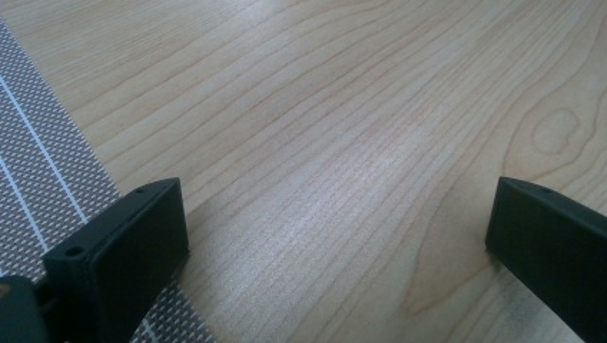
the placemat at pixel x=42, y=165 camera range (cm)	10.7
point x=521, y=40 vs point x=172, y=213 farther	point x=521, y=40
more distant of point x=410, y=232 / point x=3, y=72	point x=3, y=72
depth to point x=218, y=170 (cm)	10.7
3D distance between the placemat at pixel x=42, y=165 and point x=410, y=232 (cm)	12.7
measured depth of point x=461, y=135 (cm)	11.4
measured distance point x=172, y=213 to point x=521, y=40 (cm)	15.6
